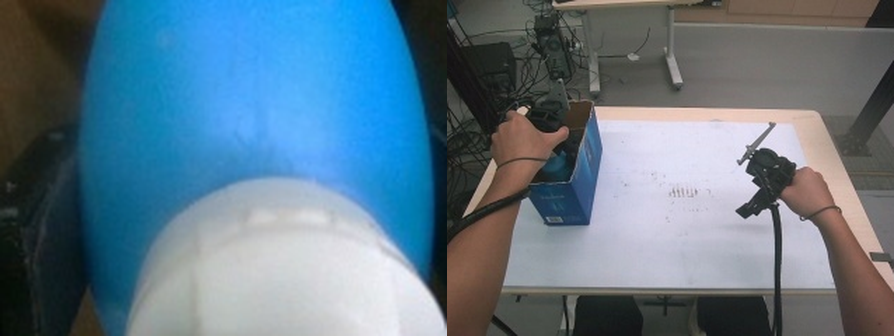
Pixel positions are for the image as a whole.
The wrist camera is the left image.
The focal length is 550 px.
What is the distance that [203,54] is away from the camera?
0.248 ft

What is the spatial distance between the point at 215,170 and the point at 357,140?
0.020 m

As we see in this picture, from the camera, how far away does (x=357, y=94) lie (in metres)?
0.078

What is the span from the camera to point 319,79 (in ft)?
0.250

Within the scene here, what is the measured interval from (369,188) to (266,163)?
16 mm

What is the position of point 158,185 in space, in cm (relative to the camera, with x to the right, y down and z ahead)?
(-0.9, 0.2, 7.7)

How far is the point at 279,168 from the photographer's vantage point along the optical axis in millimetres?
73

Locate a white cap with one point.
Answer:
(291, 311)

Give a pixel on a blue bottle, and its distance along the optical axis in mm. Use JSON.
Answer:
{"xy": [253, 72], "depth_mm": 75}

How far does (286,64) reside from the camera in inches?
2.97

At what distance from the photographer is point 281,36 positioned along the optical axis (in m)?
0.076

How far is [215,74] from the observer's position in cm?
7.5

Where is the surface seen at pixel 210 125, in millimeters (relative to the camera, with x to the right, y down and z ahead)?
(-2, -6, 74)

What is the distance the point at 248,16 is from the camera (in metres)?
0.076

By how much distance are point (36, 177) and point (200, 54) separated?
0.099 ft
